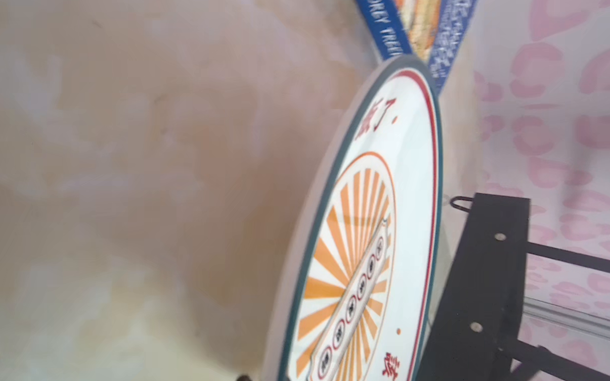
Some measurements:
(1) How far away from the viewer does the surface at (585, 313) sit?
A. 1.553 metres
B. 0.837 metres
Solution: B
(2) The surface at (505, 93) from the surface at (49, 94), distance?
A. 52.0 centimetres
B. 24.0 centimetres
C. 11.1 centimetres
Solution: A
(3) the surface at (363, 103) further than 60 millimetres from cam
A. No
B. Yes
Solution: B
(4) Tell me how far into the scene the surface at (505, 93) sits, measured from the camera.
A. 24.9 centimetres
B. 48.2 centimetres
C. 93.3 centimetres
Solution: B
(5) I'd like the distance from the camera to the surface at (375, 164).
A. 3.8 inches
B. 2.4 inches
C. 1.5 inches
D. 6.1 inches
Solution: D
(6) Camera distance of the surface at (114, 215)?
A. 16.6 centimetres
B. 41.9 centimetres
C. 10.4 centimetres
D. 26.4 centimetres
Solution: C
